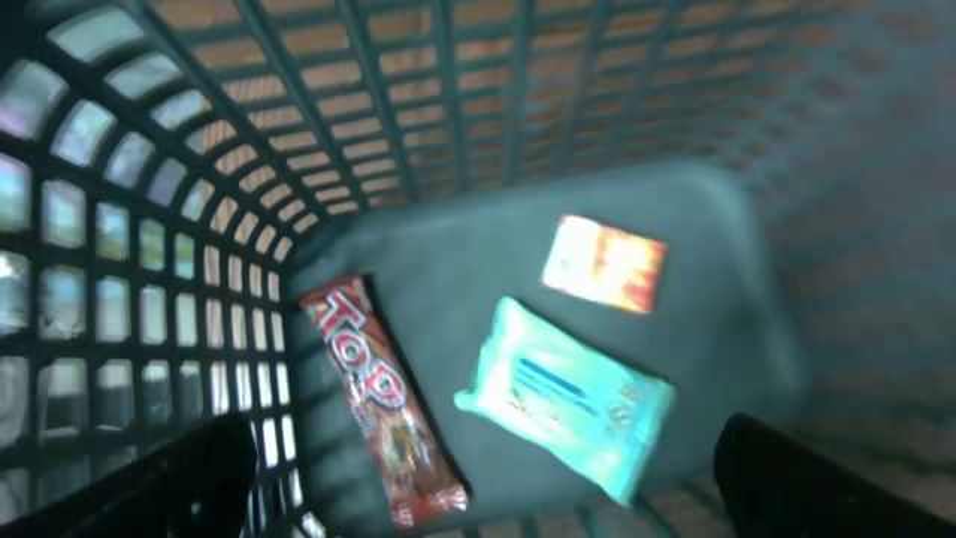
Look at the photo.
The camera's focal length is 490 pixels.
Along the gripper's own axes, the red snack wrapper seen at <423, 484> is offset from the fingertips by 1.5 inches left, 7.7 inches down and 6.0 inches forward.
The off-center distance of the pale green packet seen at <556, 390> from the gripper centerline is 2.0 inches right.
The remaining forward travel before the fingers are even with the pale green packet seen at <556, 390> is 7.2 inches.
